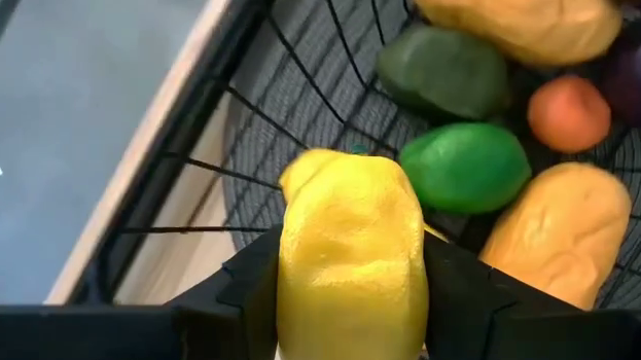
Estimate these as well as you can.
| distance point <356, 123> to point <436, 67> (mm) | 63 |
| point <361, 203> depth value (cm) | 8.5 |
